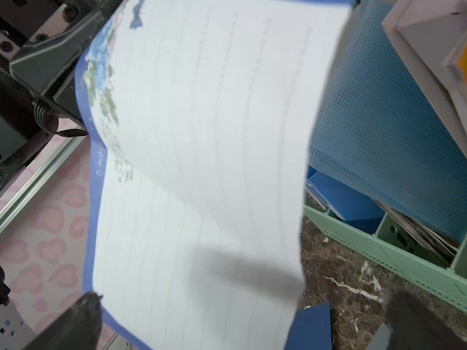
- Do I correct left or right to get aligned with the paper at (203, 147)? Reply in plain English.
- In this image, the paper at (203, 147) sits on the gripper's left.
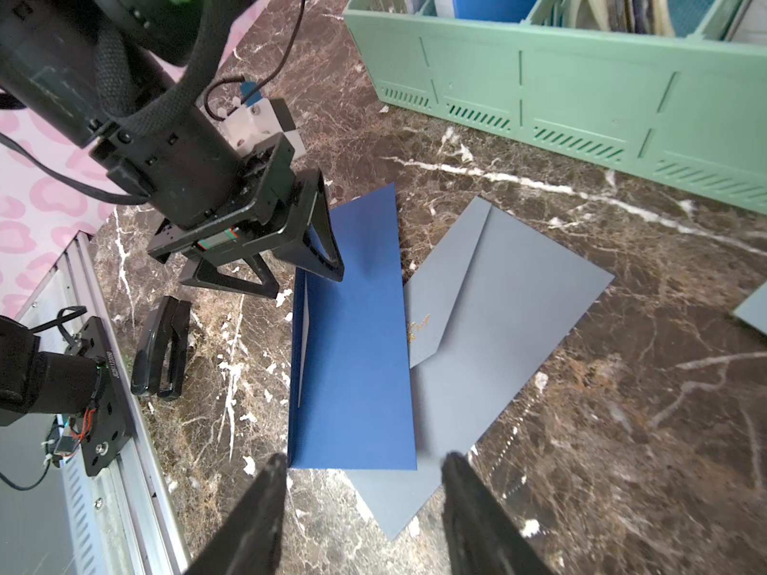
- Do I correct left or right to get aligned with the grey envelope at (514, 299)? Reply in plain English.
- In this image, the grey envelope at (514, 299) sits on the gripper's right.
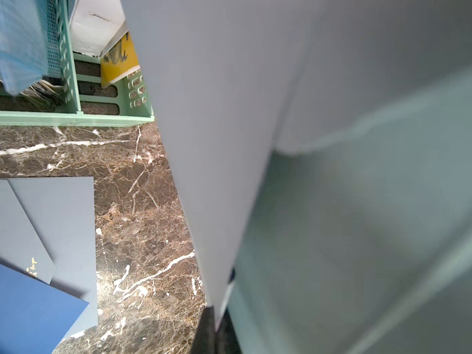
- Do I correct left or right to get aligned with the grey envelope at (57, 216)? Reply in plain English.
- In this image, the grey envelope at (57, 216) sits on the gripper's left.
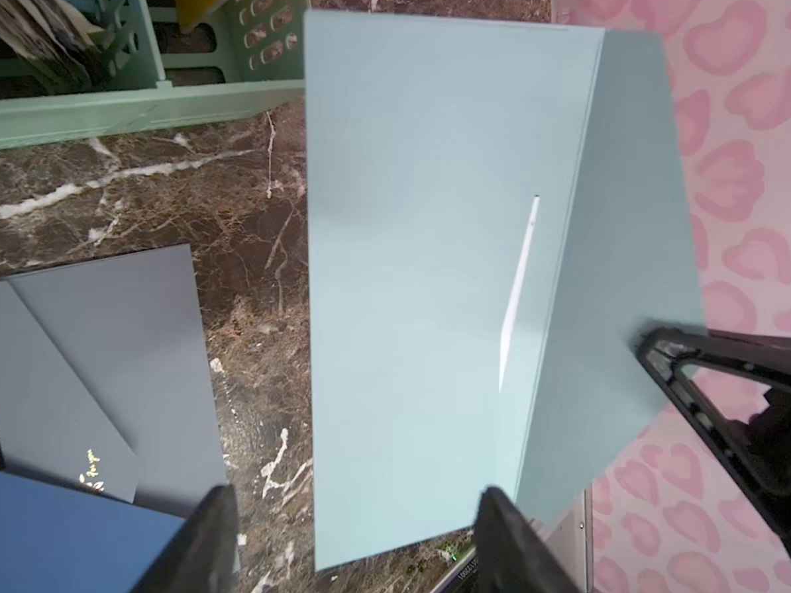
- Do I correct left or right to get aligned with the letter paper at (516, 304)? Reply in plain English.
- In this image, the letter paper at (516, 304) sits on the gripper's right.
